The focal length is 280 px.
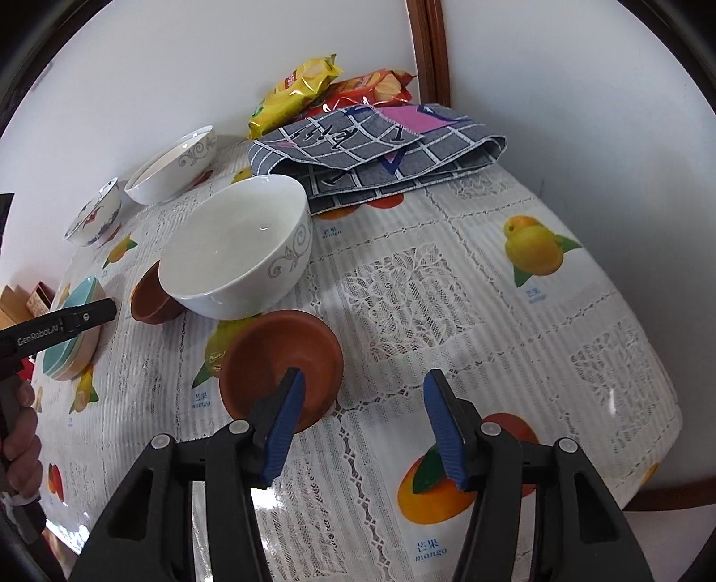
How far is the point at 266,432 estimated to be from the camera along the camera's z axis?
0.07 meters

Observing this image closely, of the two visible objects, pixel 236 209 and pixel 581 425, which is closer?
pixel 581 425

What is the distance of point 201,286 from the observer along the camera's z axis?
0.601 feet

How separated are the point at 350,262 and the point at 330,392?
0.362 ft

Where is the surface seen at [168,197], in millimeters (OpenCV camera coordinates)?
(-318, -175, 340)

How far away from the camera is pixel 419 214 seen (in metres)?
0.23

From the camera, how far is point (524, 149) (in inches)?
13.15

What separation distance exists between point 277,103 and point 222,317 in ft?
1.21

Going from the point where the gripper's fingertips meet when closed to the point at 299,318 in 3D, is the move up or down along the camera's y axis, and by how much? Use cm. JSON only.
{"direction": "up", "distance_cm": 2.9}

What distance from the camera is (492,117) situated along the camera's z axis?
0.36m

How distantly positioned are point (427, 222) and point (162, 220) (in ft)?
1.21

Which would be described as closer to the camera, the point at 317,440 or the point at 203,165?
the point at 317,440

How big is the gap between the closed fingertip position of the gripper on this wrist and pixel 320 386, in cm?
2.7

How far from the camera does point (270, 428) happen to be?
3.02 inches

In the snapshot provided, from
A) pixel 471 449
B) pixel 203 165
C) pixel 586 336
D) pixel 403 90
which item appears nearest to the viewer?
pixel 471 449

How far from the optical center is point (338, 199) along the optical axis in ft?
0.79

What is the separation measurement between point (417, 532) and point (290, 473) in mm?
77

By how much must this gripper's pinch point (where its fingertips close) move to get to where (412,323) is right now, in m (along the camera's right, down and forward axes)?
(0.029, -0.025, 0.042)

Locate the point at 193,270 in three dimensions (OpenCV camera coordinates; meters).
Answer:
(-0.134, -0.027, 0.185)

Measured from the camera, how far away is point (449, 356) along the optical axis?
15.5cm

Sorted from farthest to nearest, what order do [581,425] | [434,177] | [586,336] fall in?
[434,177]
[586,336]
[581,425]

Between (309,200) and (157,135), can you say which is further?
(157,135)

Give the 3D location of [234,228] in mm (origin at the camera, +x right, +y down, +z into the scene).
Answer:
(-112, -66, 212)

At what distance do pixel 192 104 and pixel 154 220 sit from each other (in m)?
0.27

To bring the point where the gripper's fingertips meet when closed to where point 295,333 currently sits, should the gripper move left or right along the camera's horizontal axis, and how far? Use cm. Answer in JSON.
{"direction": "left", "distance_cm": 4.0}

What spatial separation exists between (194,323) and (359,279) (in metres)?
0.14

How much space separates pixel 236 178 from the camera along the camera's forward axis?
1.048ft
